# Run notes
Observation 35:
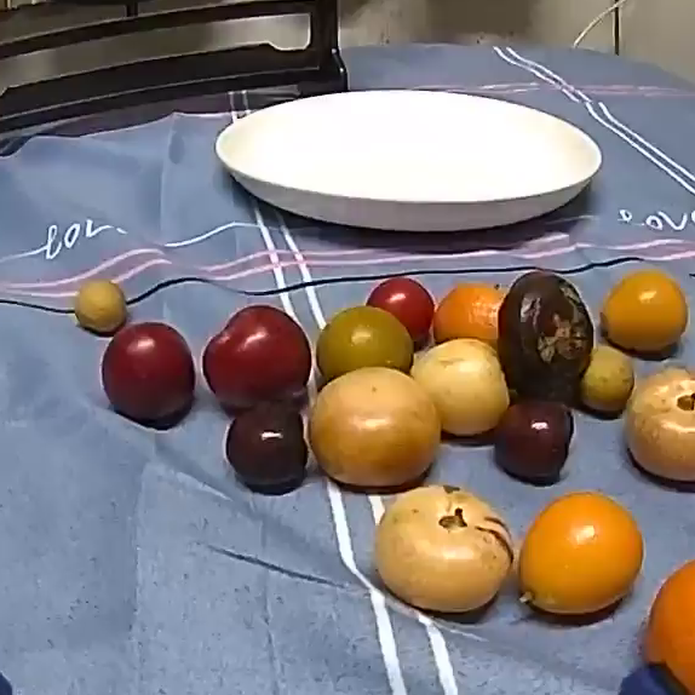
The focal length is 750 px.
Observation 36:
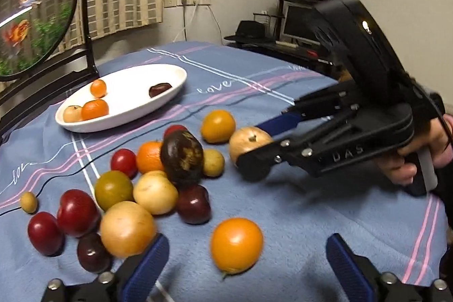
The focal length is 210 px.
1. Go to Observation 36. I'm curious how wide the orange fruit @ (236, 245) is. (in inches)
1.4 in
